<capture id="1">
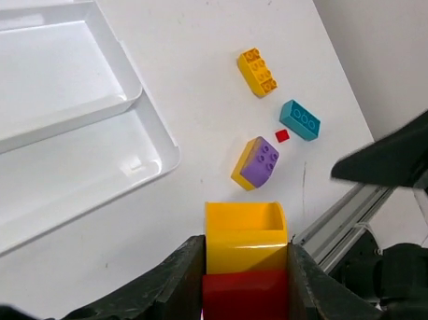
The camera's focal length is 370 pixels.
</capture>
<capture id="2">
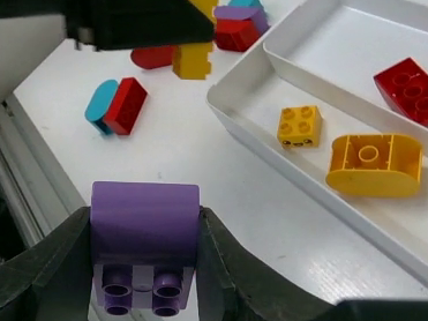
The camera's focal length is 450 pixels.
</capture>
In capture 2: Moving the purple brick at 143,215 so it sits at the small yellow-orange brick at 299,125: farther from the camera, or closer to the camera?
farther

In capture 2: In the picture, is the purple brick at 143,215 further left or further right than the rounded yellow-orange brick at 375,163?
left

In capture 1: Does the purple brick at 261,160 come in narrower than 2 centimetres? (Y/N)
N

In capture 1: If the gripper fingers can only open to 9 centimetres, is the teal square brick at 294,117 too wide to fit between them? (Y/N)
N

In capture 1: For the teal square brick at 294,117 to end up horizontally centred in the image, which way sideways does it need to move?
left

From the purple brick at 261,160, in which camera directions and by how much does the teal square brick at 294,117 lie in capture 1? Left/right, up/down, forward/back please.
5 centimetres to the right, 8 centimetres up, 8 centimetres forward

